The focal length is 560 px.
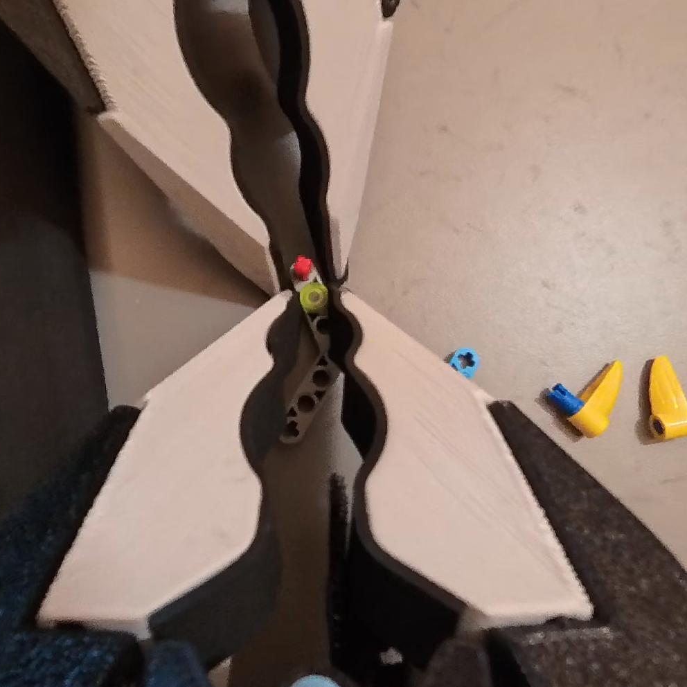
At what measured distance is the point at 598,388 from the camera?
156mm

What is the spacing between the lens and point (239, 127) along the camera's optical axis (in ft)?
0.554

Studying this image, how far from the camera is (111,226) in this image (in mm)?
161

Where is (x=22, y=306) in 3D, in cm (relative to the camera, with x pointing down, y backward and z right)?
(-0.9, -13.8, -8.2)

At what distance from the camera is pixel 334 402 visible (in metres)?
0.157

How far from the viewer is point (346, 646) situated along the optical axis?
145 millimetres

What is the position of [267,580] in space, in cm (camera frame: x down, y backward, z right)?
(3.1, -7.3, -1.0)

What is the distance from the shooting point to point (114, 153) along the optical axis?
16.5 cm

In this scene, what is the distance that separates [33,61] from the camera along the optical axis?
15.6 cm

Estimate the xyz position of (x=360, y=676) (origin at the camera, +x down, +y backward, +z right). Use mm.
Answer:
(87, -144, 4)

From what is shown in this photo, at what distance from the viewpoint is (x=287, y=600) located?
0.147m

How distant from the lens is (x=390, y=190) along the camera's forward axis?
0.169 meters
